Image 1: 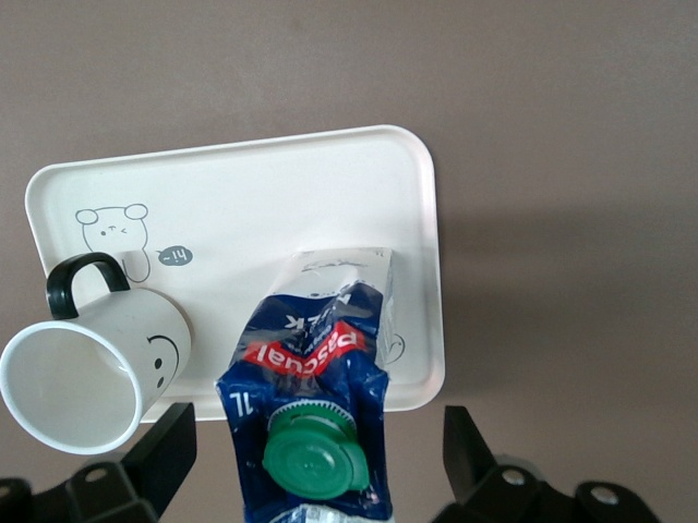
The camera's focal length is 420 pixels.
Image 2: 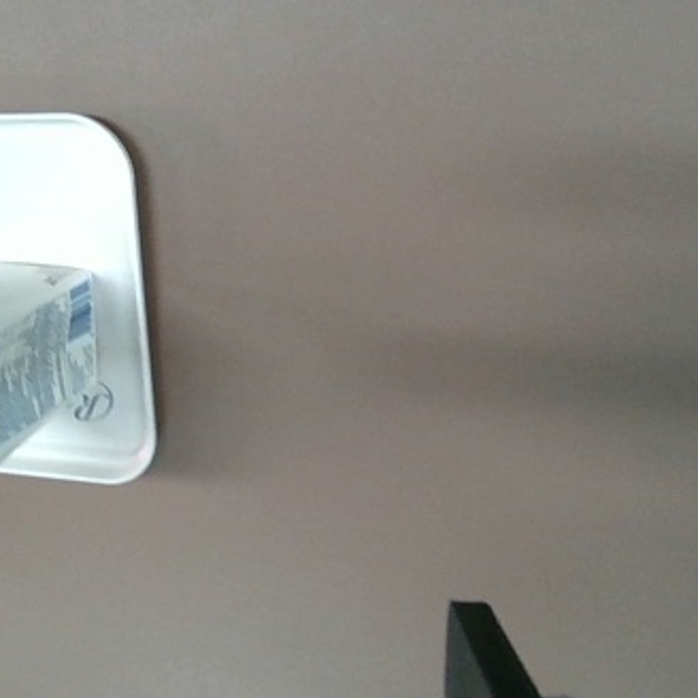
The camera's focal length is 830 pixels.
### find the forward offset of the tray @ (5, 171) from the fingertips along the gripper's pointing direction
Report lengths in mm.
304

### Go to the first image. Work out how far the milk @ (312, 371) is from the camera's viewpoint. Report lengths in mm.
158

